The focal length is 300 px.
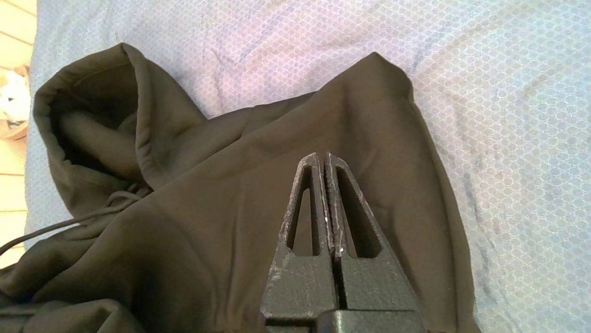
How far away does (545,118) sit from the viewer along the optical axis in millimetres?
260

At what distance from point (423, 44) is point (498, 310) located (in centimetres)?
25.8

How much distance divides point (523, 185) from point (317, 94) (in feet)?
0.662

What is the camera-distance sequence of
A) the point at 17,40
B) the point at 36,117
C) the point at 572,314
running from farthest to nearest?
the point at 17,40, the point at 36,117, the point at 572,314

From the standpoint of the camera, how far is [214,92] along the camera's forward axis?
371 millimetres

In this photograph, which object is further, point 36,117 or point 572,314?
point 36,117

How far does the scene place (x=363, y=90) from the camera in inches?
9.84

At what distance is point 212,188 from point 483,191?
255mm

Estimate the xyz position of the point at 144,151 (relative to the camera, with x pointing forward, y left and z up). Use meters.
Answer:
(0.319, 0.166, 0.019)

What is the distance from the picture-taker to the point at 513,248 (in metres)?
0.258

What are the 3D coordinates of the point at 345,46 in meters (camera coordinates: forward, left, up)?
(0.325, -0.054, 0.134)

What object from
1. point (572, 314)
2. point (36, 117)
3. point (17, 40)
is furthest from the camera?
point (17, 40)

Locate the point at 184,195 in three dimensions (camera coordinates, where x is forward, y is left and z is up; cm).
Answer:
(28.2, 10.7, -2.6)

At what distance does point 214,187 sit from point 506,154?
274 millimetres

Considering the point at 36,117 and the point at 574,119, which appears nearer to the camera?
the point at 574,119

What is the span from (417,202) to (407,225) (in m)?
0.020

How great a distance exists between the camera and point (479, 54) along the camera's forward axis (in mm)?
280

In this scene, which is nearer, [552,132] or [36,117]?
[552,132]

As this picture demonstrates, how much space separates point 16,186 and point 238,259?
3.991 ft

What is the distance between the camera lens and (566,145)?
0.832ft

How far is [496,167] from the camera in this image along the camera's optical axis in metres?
0.269

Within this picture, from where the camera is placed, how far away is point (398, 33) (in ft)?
1.009

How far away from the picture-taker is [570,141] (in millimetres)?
253
